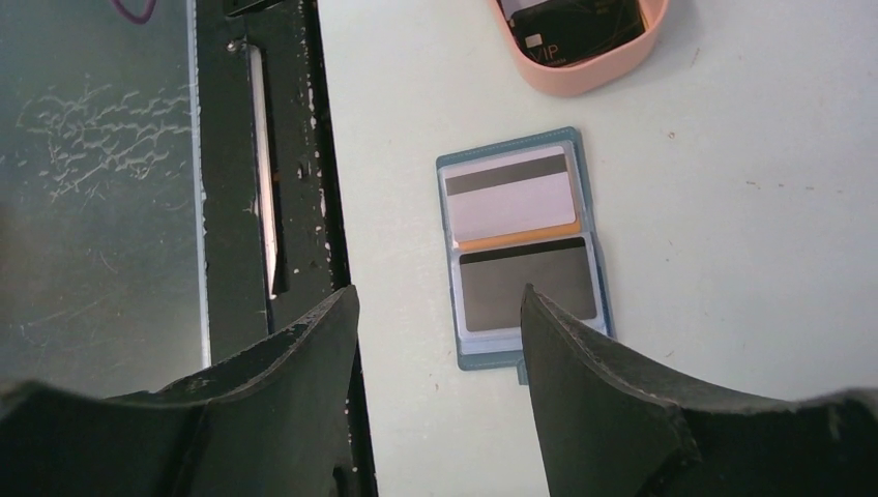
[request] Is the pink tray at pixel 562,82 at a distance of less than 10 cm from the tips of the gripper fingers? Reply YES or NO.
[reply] NO
